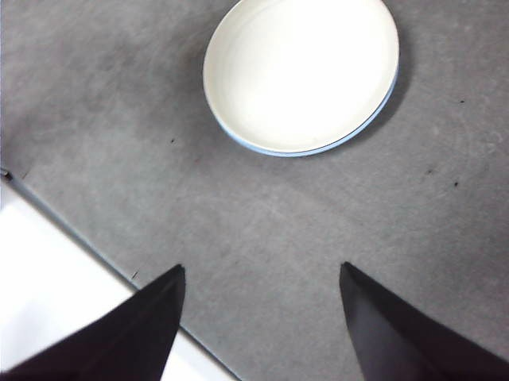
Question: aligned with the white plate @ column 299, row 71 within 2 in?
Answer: no

